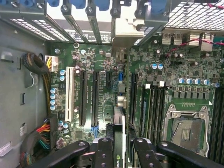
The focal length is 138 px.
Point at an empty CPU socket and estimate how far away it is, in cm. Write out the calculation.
Pixel: (186, 131)
Opposite edges: (164, 126), (204, 129)
Size in pixels = √((204 - 164)² + (129 - 126)²) = 40 px
Actual size ≈ 6.9 cm
Depth = focal length × actual size / size in pixels = 138 × 6.9 / 40 = 23.8 cm
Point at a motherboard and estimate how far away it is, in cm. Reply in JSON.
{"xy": [105, 66], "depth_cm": 22.3}
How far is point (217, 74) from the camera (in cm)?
22.8
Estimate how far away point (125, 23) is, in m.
0.111
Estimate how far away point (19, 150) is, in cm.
16.3
